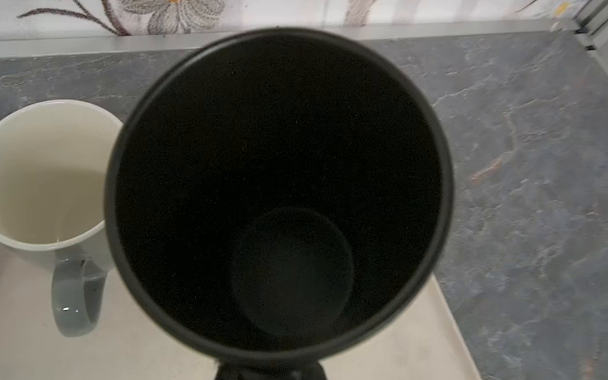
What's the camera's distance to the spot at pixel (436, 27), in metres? 0.473 metres.
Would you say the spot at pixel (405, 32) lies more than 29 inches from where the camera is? No.
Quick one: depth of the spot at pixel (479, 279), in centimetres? 34.6 centimetres.
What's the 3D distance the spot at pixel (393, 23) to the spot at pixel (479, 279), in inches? 11.9 inches.
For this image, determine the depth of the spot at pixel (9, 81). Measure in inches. 12.0 inches.
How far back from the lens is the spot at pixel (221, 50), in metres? 0.099 metres.
